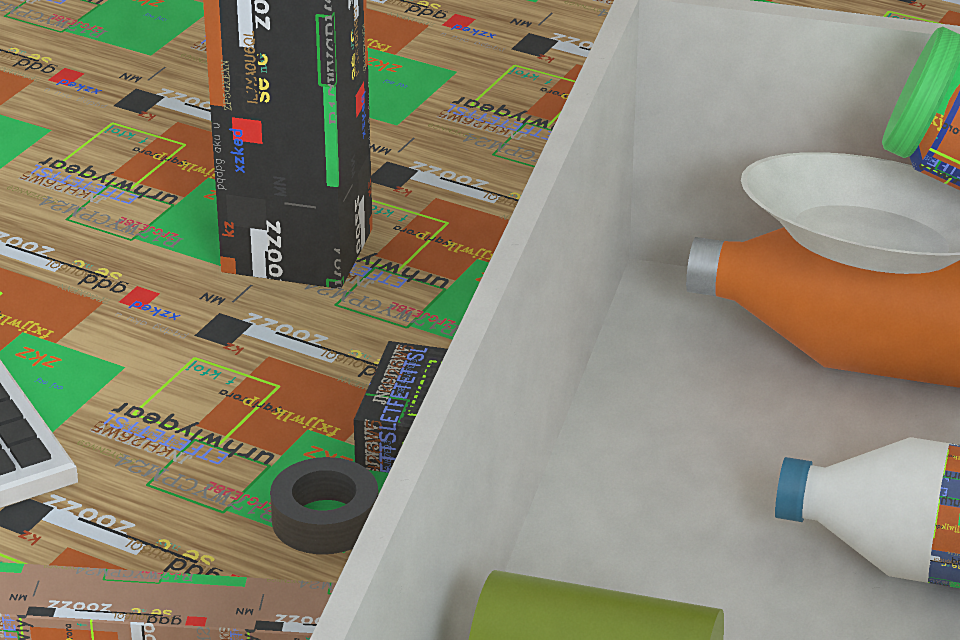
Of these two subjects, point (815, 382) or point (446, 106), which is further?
point (446, 106)

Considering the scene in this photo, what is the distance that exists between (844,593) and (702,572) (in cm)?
6.9

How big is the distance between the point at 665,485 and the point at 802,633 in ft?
0.414

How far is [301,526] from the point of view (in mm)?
1291

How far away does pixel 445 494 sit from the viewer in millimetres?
1129

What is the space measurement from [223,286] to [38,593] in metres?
0.325

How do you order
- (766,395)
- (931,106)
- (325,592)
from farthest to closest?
(766,395), (931,106), (325,592)

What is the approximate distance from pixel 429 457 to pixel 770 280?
356mm

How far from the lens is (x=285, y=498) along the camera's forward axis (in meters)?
1.305

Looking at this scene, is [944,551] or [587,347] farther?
[587,347]

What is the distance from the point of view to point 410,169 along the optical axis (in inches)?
62.80

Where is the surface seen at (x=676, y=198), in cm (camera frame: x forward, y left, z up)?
(147.9, -11.0, 6.8)

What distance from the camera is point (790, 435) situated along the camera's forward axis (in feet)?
4.505

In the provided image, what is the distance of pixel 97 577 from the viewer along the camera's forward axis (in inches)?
47.84

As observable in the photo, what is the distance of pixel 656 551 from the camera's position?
1296mm

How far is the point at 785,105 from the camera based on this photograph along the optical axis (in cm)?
142.8

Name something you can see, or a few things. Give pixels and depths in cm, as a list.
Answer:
- bottle (885, 506): 124.2 cm
- box (393, 402): 134.7 cm

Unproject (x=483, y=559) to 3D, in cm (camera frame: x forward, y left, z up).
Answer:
(122.9, -0.2, -11.1)
